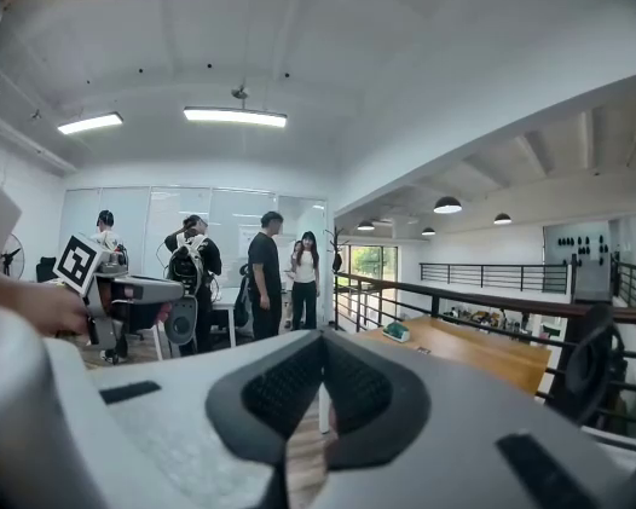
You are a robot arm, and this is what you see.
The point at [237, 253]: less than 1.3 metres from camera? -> no
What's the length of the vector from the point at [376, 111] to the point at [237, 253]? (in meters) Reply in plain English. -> About 2.90 metres.
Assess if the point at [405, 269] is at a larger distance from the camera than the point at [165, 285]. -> yes
